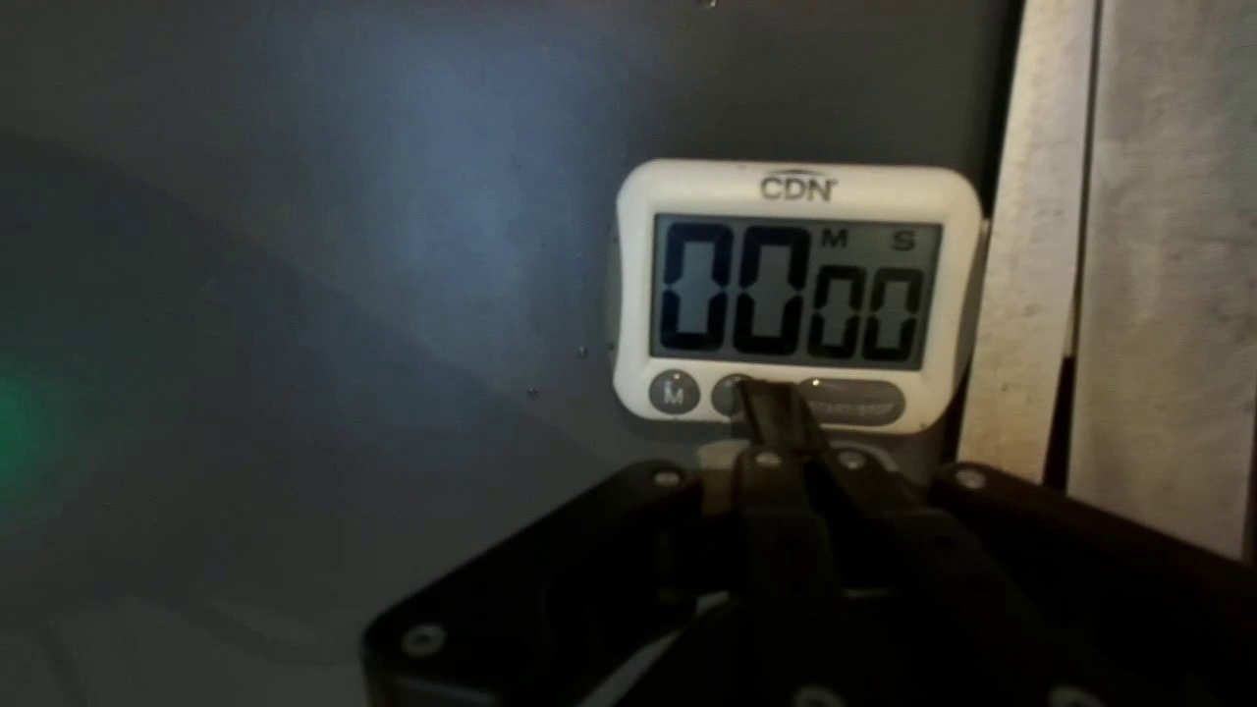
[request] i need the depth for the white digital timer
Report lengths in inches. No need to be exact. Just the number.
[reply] 6
